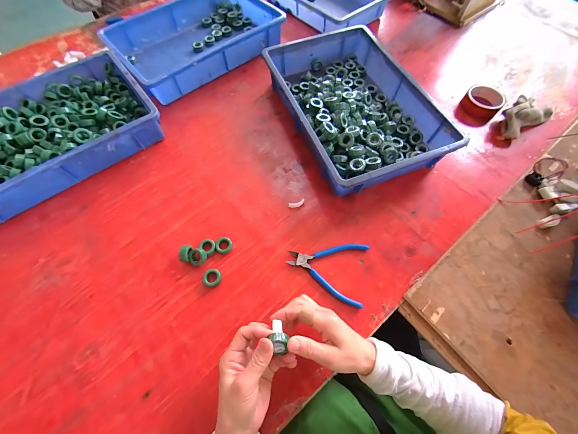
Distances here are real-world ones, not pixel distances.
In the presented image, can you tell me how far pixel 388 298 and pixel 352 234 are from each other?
13.0 centimetres

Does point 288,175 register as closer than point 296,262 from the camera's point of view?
No

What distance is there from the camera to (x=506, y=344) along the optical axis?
386 millimetres

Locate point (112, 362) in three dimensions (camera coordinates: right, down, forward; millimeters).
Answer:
(-279, 230, 384)

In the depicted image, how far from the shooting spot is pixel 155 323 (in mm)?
403

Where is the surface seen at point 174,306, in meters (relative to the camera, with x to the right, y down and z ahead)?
(-0.197, 0.153, 0.419)

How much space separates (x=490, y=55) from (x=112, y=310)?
3.715 feet

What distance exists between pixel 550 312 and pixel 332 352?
15.58 inches

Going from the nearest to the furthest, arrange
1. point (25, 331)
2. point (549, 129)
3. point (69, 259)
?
point (25, 331)
point (69, 259)
point (549, 129)

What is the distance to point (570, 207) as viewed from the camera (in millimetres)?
472

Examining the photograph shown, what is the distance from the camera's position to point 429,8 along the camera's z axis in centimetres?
81.3

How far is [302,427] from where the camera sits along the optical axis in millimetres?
372

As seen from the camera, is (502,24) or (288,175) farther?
(502,24)

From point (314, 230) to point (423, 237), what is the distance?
21.4 centimetres

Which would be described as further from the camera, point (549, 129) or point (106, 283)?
point (549, 129)

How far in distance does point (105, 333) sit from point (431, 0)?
126.4 cm

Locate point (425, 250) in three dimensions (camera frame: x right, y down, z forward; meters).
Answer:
(0.261, 0.064, 0.464)

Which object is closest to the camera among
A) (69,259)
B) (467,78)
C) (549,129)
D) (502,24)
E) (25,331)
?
(25,331)

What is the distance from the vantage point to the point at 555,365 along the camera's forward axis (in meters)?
0.380

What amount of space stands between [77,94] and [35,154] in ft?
0.712

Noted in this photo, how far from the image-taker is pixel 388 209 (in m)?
0.499

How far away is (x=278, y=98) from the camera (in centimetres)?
63.3

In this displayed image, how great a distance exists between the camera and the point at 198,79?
630mm
